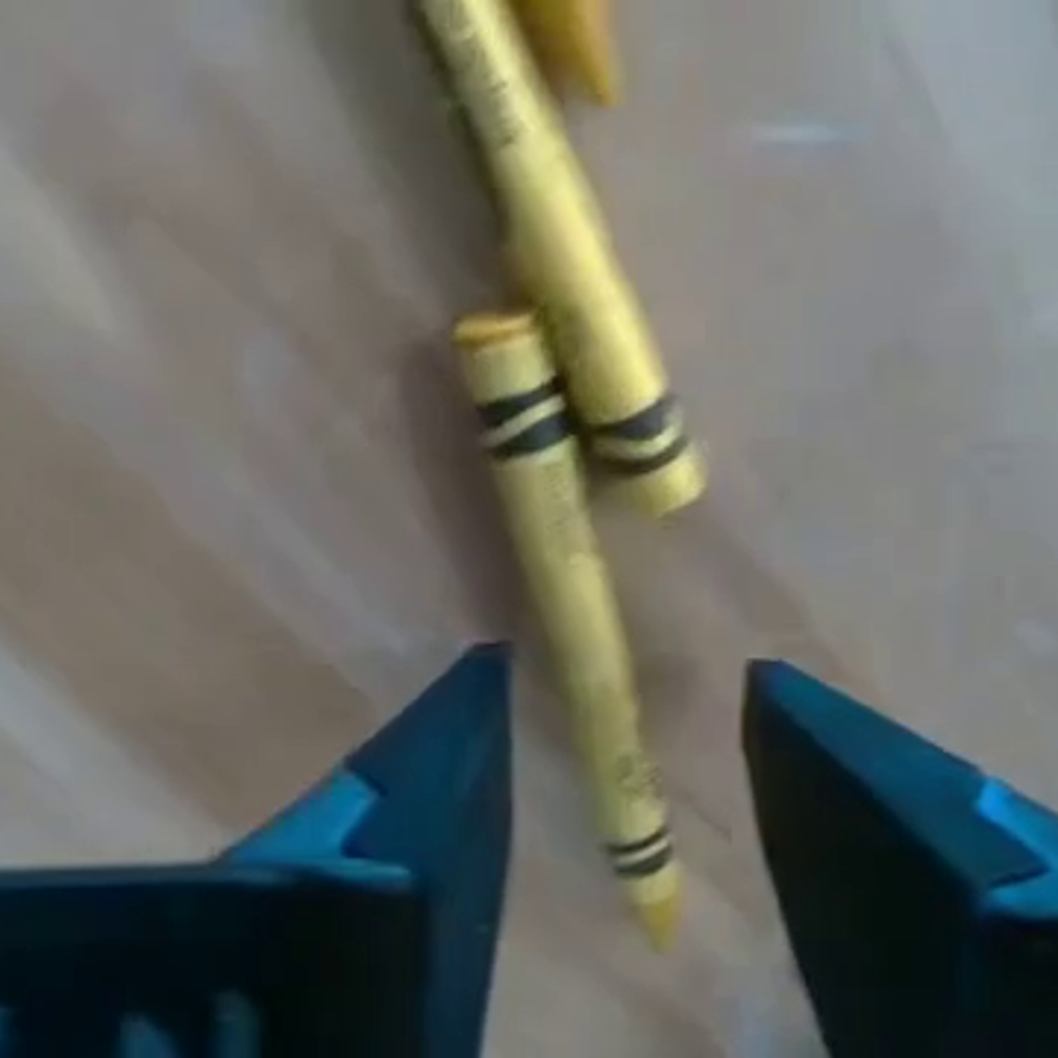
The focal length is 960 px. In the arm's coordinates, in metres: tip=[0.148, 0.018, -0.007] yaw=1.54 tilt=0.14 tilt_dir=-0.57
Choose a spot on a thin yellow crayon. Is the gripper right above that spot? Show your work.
Thin yellow crayon: at (571, 624)
Going straight down, the gripper lands at: (649, 645)
Offset right in the picture ≈ -0.009 m
Offset up in the picture ≈ 0.006 m
Picture right, in the arm's axes = (cos(yaw), sin(yaw)) = (cos(1.54), sin(1.54)) = (0.031, 1.000)
Picture up, in the arm's axes = (-sin(yaw), cos(yaw)) = (-1.000, 0.031)
Move = offset right · picture right + offset up · picture up = -0.009 · (0.031, 1.000) + 0.006 · (-1.000, 0.031) = (-0.006, -0.009) m
Goal = tip + move = (0.148, 0.018) + (-0.006, -0.009) = (0.142, 0.009) m
Distance to move = √((-0.006)² + (-0.009)²) = 0.011 m
Lined up (within 0.02 m)? 0.011 < 0.02, so yes
